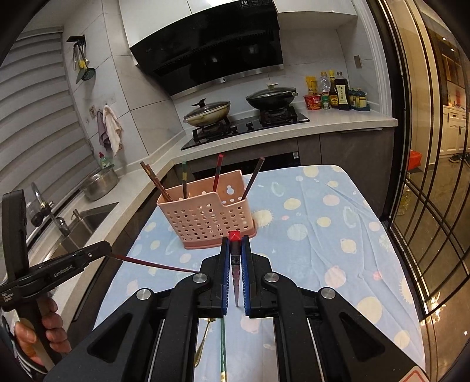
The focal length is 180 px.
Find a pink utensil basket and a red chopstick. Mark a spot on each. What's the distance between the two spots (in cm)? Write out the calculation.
Pink utensil basket: at (201, 219), depth ≈ 37.5 cm
Red chopstick: at (219, 161), depth ≈ 29.8 cm
Offset in the image plane ≈ 11.5 cm
Depth offset = 37.5 − 29.8 = 7.7 cm
Total distance = √(offset in the image plane² + depth offset²) = √(11.5² + 7.7²) = 13.8 cm
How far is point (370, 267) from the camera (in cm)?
25.4
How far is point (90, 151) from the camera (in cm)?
94.7
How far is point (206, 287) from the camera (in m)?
0.071
